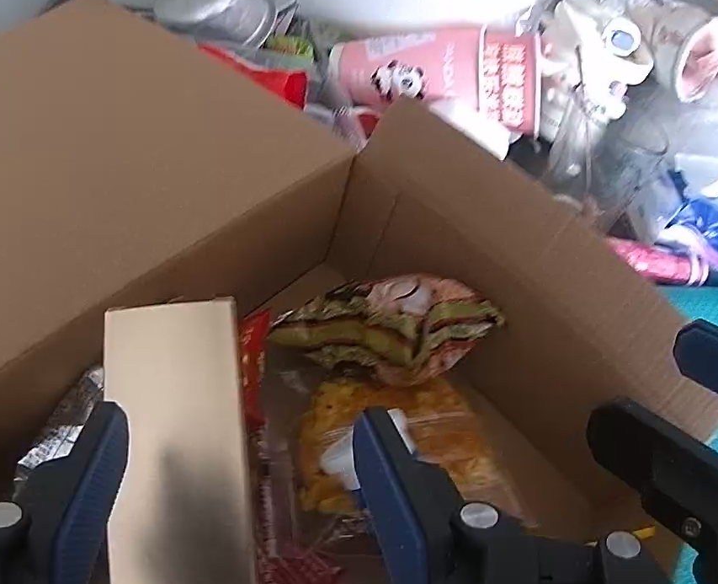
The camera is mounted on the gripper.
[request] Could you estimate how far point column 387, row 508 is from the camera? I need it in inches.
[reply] around 3.6 in
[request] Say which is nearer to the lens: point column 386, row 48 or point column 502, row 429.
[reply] point column 502, row 429
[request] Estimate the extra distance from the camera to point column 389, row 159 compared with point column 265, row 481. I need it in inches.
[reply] around 2.0 in
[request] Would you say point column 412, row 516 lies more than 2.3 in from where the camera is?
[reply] yes
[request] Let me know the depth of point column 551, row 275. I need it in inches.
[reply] around 8.7 in
